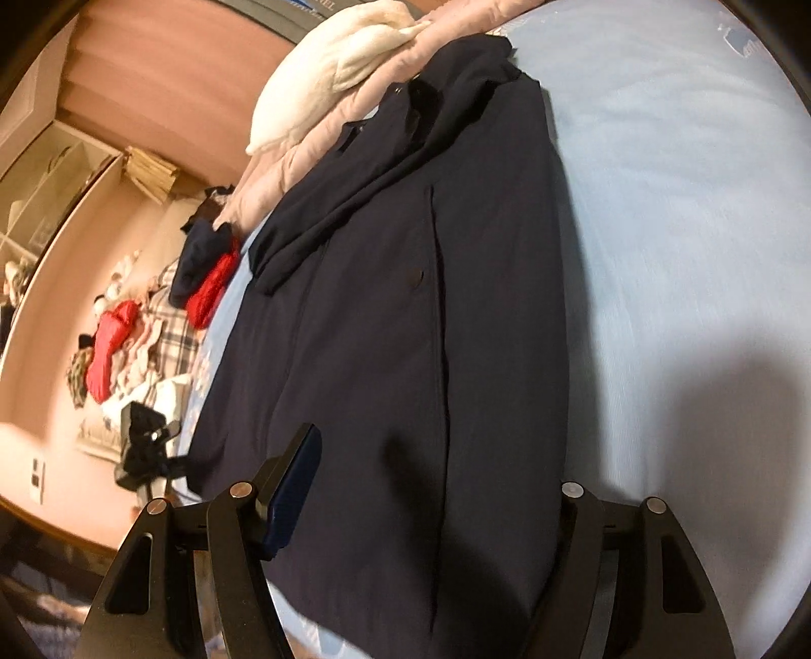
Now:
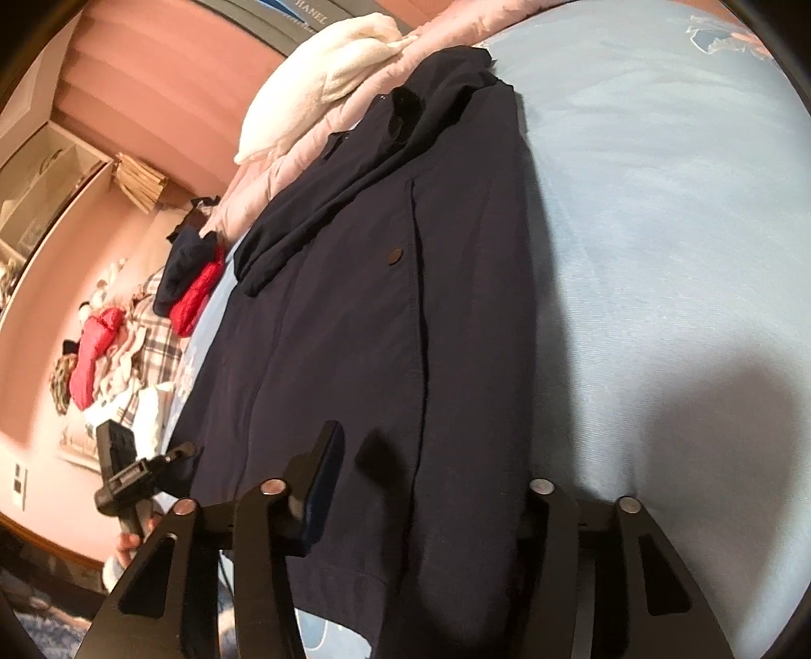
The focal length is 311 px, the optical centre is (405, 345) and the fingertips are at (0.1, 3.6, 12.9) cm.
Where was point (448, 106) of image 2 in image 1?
[469, 102]
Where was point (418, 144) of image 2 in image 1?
[437, 142]
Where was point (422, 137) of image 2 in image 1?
[442, 135]
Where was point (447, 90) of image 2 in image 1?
[467, 85]
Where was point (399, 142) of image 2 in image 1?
[417, 140]
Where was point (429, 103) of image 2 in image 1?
[447, 98]
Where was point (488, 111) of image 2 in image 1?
[513, 110]
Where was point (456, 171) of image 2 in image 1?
[479, 172]
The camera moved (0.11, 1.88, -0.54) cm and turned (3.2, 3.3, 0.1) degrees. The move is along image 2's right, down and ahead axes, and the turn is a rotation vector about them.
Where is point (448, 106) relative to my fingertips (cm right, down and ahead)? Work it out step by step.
In image 1: (469, 102)
Lens distortion: noticeable, but triangulation still works here
Without the rotation = (469, 102) rotated by (-3.2, -3.3, -0.1) degrees = (448, 131)
Parallax in y = 131 − 106 = 25 px
Pixels from centre = 131 − 345 = -214 px
Depth = (focal length × move down − pixels from centre × move ahead) ÷ parallax = (311 × 1.88 − (-214) × (-0.54)) ÷ 25 = (584.68 − 115.56) ÷ 25 = 469.12 ÷ 25 = 18.8 cm
Right of the camera ≈ 3.3 cm
Down from the camera ≈ -18.6 cm
From the fingertips = (right, down, depth) − fingertips = (3.3, -18.6, 18.8) − (0.1, 3.6, 12.9) = (3.2, -22.2, 5.9) cm
Between the fingers? no
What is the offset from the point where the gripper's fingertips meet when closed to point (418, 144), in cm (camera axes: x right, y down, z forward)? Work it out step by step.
In image 1: (437, 142)
Lens distortion: noticeable, but triangulation still works here
Without the rotation = (437, 142) rotated by (-3.2, -3.3, -0.1) degrees = (418, 167)
Parallax in y = 167 − 144 = 23 px
Pixels from centre = 167 − 345 = -178 px
Depth = (focal length × move down − pixels from centre × move ahead) ÷ parallax = (311 × 1.88 − (-178) × (-0.54)) ÷ 23 = (584.68 − 96.12) ÷ 23 = 488.56 ÷ 23 = 21.2 cm
Right of the camera ≈ 1.1 cm
Down from the camera ≈ -16.2 cm
From the fingertips = (right, down, depth) − fingertips = (1.1, -16.2, 21.2) − (0.1, 3.6, 12.9) = (1.0, -19.8, 8.3) cm
Between the fingers? no
